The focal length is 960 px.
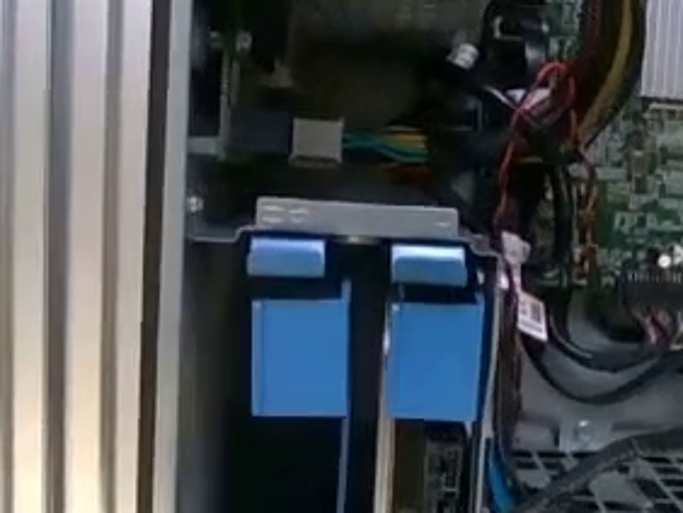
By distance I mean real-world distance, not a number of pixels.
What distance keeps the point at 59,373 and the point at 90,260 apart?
4.6cm

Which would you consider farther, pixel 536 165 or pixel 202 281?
pixel 536 165

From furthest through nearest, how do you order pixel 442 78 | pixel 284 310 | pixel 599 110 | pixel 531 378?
pixel 531 378, pixel 442 78, pixel 599 110, pixel 284 310

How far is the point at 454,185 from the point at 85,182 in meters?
0.150

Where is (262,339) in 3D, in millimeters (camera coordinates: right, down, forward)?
(-17, 18, 213)

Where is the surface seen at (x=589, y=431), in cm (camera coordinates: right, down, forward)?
(9.5, 6.7, 36.0)

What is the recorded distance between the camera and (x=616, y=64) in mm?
274

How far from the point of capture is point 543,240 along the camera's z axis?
12.38 inches

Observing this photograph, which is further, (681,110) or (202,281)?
(681,110)

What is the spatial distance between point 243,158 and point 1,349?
19.4 centimetres

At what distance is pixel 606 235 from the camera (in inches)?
13.50

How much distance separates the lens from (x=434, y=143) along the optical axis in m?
0.289

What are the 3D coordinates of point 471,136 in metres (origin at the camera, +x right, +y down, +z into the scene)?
(0.040, -0.036, 0.290)

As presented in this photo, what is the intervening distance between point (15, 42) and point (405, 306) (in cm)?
22.6

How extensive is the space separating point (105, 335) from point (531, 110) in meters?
0.190

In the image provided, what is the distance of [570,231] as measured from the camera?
27.8 centimetres

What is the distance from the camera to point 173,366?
202 mm

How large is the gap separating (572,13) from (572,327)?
0.114m

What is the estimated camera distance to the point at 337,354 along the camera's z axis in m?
0.214

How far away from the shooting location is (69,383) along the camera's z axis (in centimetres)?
37.9

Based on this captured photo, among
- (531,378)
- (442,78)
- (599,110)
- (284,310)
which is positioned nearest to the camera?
(284,310)

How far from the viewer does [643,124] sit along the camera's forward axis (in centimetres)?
33.8
